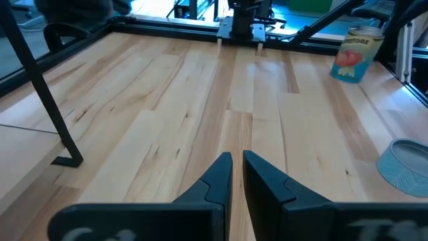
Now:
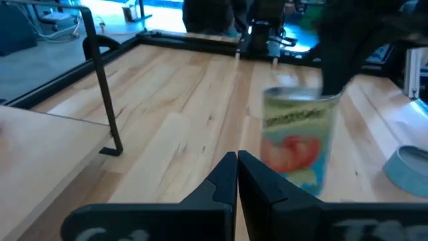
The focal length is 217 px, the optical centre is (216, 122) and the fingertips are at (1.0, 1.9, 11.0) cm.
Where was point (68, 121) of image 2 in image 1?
[14, 129]
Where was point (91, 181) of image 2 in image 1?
[40, 201]
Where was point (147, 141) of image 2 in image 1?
[112, 146]
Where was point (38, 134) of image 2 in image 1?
out of view
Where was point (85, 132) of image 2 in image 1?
[32, 141]
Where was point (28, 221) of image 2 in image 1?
out of view
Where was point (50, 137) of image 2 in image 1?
out of view
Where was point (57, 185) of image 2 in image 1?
out of view
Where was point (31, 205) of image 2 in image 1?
out of view
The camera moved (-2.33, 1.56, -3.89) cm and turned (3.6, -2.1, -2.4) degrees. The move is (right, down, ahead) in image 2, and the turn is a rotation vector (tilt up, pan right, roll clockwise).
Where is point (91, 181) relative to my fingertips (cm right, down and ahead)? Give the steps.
Same point in image 1: (40, 201)
Lens distortion: small
Without the rotation = (40, 201) rotated by (-3.6, 2.1, 2.4) degrees = (45, 207)
Parallax in x = 45 - 91 = -46 px
Pixels from centre = 45 - 216 = -171 px
Depth = (focal length * move right - pixels from centre * move ahead) / parallax = (217 * (-2.33) - (-171) * (-3.89)) / (-46) = (-505.61 - 665.19) / (-46) = -1170.8 / (-46) = 25.5 cm
Right of the camera = (x - centre x) * depth / focal length = (91 - 216) * 25.5 / 217 = -14.7 cm
Down from the camera = (y - centre y) * depth / focal length = (181 - 122) * 25.5 / 217 = 6.9 cm
From the fingertips = (right, down, depth) - fingertips = (-14.7, 6.9, 25.5) - (1.0, 1.9, 11.0) = (-15.7, 5.0, 14.5) cm
Between the fingers? no
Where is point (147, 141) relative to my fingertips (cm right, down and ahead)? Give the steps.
Same point in image 1: (112, 146)
Lens distortion: small
Without the rotation = (112, 146) rotated by (-3.6, 2.1, 2.4) degrees = (120, 155)
Parallax in x = 120 - 147 = -27 px
Pixels from centre = 120 - 216 = -96 px
Depth = (focal length * move right - pixels from centre * move ahead) / parallax = (217 * (-2.33) - (-96) * (-3.89)) / (-27) = (-505.61 - 373.44) / (-27) = -879.05 / (-27) = 32.6 cm
Right of the camera = (x - centre x) * depth / focal length = (147 - 216) * 32.6 / 217 = -10.4 cm
Down from the camera = (y - centre y) * depth / focal length = (141 - 122) * 32.6 / 217 = 2.9 cm
From the fingertips = (right, down, depth) - fingertips = (-10.4, 2.9, 32.6) - (1.0, 1.9, 11.0) = (-11.4, 1.0, 21.6) cm
Between the fingers? no
